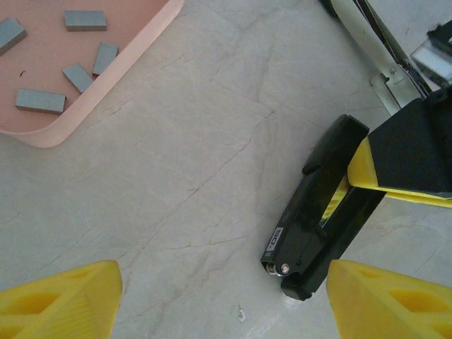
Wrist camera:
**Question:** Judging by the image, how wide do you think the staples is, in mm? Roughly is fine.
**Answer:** Maybe 14 mm.

